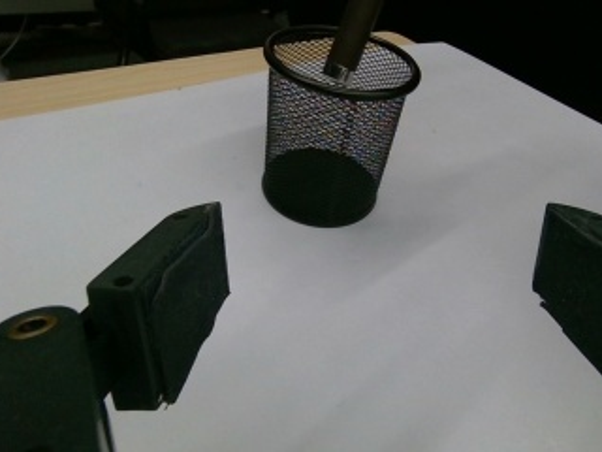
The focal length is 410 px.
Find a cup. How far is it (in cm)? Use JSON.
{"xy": [332, 117], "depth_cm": 21.6}
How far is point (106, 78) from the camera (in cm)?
38.8
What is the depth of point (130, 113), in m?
0.32
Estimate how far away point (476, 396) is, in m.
0.20
